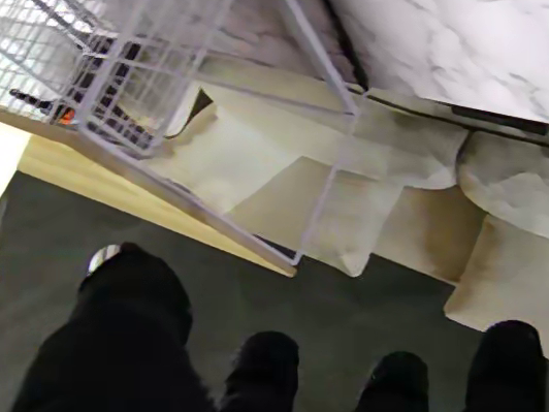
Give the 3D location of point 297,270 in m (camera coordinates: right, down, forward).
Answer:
(0.035, 0.090, 0.783)

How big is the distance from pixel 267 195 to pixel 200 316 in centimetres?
20.7

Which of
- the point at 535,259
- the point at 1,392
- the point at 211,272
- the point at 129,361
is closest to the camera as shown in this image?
the point at 129,361

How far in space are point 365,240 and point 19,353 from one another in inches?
23.13

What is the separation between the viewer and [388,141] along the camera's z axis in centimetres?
82.3

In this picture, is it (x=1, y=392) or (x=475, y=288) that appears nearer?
(x=475, y=288)

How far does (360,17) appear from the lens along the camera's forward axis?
0.407 metres

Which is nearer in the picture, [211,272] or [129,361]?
[129,361]

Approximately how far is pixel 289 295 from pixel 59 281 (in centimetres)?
41.2

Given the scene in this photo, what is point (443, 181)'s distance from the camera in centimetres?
75.9

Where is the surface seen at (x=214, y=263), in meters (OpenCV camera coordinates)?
(-0.087, 0.087, 0.849)

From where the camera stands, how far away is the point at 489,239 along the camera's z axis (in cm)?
70.1

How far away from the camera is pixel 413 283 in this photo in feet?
2.334

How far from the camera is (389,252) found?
0.742 meters

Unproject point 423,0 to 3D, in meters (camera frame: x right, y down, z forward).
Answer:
(0.096, -0.130, 0.358)

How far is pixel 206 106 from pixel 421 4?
646 mm

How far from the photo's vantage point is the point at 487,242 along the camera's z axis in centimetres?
69.9

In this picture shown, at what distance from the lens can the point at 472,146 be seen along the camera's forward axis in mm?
765

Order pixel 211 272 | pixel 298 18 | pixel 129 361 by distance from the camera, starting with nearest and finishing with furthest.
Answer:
pixel 129 361, pixel 298 18, pixel 211 272

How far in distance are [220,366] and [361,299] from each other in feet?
0.701

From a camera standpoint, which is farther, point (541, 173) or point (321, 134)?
point (321, 134)

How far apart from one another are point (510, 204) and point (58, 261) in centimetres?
71.5

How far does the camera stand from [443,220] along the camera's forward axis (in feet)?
2.420
